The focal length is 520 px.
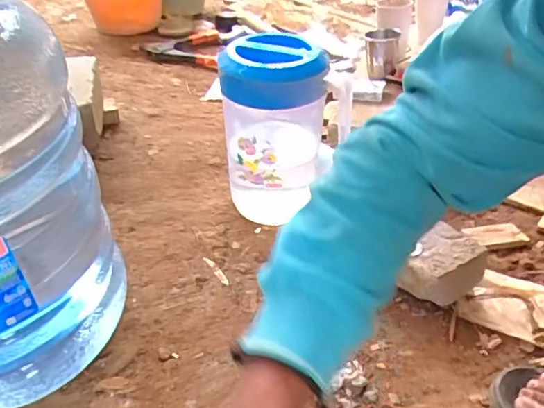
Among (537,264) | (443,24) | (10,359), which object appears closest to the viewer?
(10,359)

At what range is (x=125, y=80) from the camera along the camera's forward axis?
118.8cm

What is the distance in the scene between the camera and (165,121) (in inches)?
41.67

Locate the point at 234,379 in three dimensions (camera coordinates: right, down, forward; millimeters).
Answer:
(-41, 191, 561)

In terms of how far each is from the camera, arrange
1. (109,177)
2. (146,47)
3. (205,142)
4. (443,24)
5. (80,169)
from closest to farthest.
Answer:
(80,169), (109,177), (205,142), (443,24), (146,47)

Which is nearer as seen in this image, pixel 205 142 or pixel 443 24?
pixel 205 142

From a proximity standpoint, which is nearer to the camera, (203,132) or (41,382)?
(41,382)

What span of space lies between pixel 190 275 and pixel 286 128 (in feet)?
0.93

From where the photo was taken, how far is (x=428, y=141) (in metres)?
0.31

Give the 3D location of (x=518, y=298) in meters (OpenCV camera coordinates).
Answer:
(0.325, 0.124, 0.680)

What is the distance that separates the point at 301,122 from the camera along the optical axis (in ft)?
2.67

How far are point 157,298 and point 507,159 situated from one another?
0.50m

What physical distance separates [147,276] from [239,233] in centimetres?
16.0

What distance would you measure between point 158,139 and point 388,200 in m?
0.75

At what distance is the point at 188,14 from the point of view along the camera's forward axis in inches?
58.18

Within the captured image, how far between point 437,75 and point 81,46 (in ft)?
4.09

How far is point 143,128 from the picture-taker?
103.7 cm

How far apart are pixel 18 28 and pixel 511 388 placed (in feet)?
1.81

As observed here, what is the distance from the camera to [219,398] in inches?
21.37

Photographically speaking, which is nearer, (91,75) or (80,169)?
(80,169)

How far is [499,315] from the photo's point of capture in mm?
661

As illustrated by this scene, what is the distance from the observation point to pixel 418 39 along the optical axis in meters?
1.10

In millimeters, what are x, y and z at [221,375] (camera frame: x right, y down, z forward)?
(-55, 189, 569)
